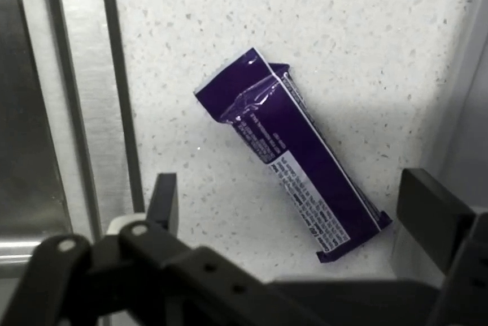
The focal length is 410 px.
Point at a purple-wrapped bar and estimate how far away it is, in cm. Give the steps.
Location: (297, 162)
Edge pixels: (228, 64), (364, 242)
Size in pixels = sqrt((364 - 228)**2 + (242 - 64)**2) = 224 px
Actual size ~ 13.2 cm
Distance = focal length * actual size / size in pixels = 410 * 13.2 / 224 = 24.2 cm
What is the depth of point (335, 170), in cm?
22.6
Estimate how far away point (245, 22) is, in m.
0.22
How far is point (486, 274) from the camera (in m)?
0.09
